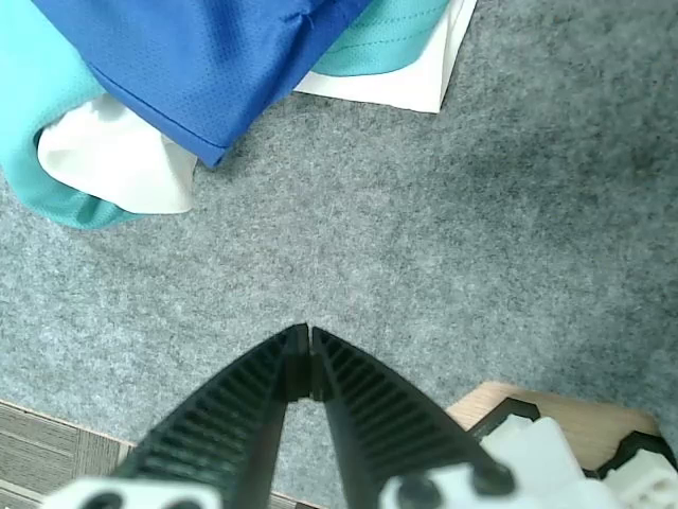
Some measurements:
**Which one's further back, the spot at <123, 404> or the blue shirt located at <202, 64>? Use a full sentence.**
Of the spot at <123, 404> and the blue shirt located at <202, 64>, the more remote from the camera is the spot at <123, 404>.

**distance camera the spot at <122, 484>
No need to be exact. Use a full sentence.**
In camera coordinates, the spot at <122, 484> has a depth of 75 mm.

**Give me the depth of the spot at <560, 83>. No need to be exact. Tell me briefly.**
The spot at <560, 83> sits 190 mm from the camera.

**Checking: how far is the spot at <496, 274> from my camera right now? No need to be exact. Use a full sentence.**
Looking through the camera, the spot at <496, 274> is about 206 mm away.

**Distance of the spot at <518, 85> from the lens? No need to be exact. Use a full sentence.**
Relative to the camera, the spot at <518, 85> sits at a depth of 193 mm.

